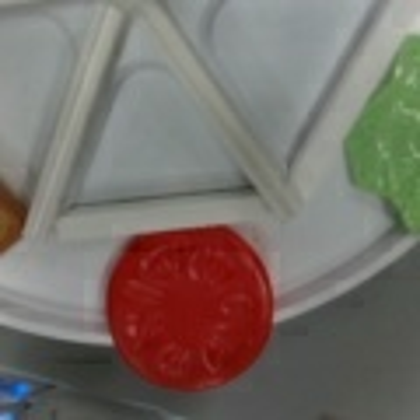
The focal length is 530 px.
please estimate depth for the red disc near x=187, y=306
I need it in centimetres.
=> The camera is 20.4 cm from the red disc near x=187, y=306.
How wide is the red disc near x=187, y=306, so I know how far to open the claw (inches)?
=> Best guess: 2.4 in.
